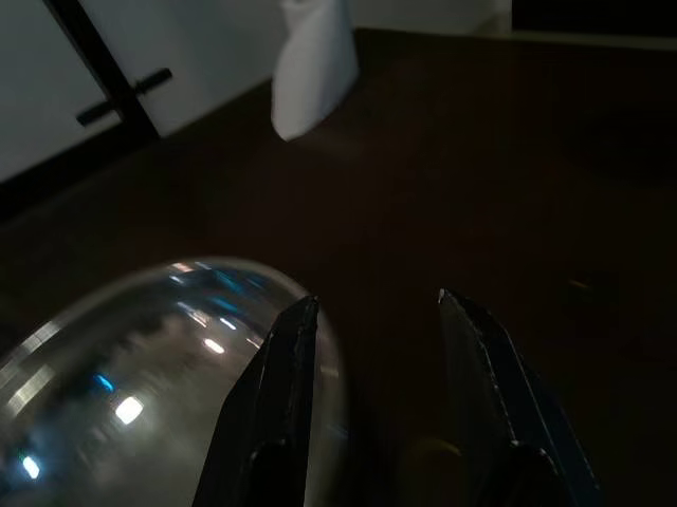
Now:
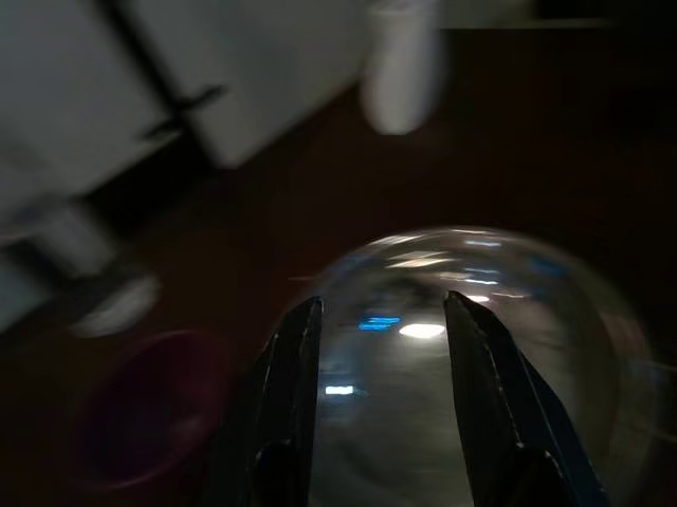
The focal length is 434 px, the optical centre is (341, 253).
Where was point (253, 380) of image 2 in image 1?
on the gripper
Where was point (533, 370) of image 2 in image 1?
on the gripper
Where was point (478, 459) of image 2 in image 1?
on the gripper
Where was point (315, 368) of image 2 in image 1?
on the gripper
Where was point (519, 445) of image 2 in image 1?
on the gripper
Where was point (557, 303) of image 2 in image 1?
hidden
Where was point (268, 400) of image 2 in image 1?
on the gripper
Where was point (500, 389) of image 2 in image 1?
on the gripper
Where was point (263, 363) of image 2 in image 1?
on the gripper
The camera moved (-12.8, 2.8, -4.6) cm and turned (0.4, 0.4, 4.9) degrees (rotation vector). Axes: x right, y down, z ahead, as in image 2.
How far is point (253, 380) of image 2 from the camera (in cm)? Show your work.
Match in image 1: it moves with the camera, so can't triangulate
Depth ~ 7.7 cm
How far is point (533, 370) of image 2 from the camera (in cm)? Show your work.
Match in image 1: it moves with the camera, so can't triangulate
Depth ~ 7.9 cm
